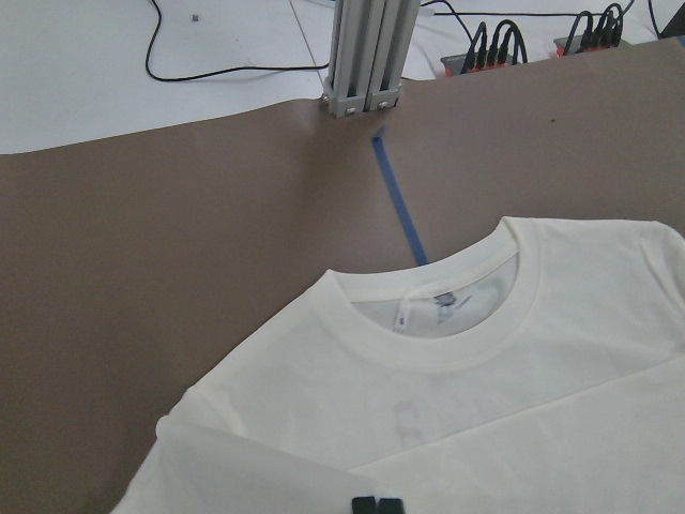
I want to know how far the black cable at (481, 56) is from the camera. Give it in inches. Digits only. 25.4
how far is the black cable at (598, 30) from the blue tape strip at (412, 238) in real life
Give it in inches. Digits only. 19.7
